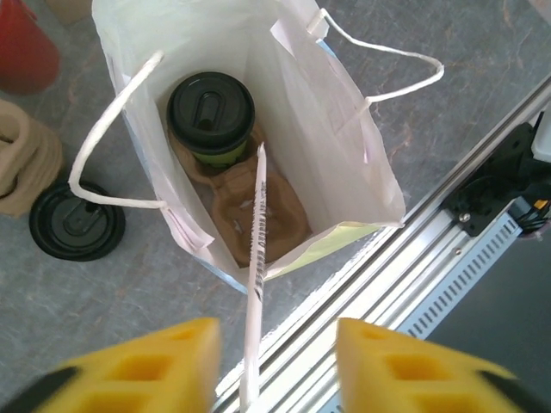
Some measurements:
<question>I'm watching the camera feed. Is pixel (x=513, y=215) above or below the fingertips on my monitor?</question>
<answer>Above.</answer>
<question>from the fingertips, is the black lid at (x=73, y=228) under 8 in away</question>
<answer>No.</answer>
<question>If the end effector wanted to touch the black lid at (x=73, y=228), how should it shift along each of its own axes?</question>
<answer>9.1 in to the left, 4.6 in down and 10.4 in forward.</answer>
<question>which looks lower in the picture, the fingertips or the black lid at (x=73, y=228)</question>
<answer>The fingertips.</answer>
